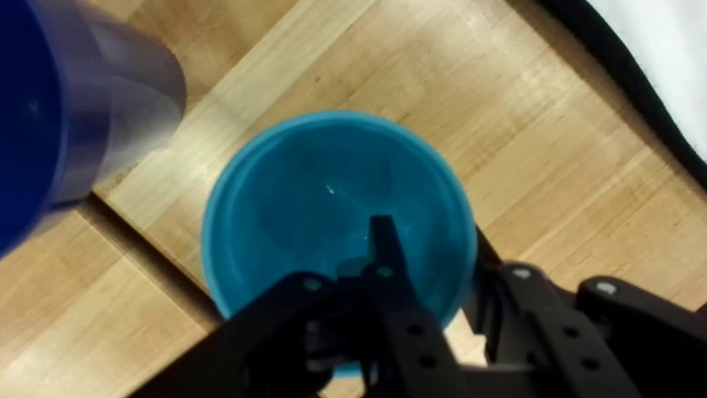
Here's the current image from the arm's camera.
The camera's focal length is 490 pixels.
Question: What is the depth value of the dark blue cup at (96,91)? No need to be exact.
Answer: Maybe 12cm.

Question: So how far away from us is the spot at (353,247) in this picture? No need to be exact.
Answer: It's roughly 22cm from the lens.

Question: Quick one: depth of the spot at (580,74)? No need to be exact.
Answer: Somewhere near 26cm.

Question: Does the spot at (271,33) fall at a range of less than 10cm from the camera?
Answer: no

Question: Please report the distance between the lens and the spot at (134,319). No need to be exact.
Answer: Roughly 27cm from the viewpoint.

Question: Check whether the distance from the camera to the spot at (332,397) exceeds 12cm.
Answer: yes

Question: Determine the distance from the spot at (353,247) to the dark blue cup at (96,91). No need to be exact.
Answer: ~12cm

